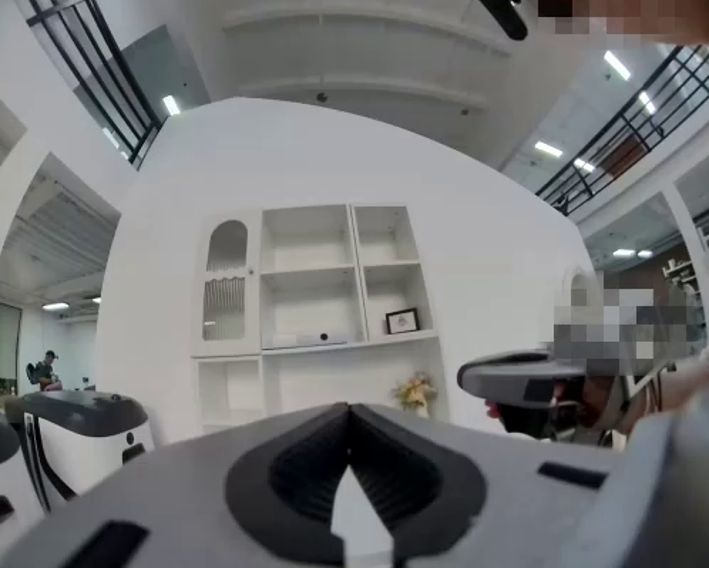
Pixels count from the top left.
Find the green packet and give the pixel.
I can't answer that: there isn't a green packet in the photo.
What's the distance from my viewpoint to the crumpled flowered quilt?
There isn't a crumpled flowered quilt in this view.
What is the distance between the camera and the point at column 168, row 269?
3.4 feet
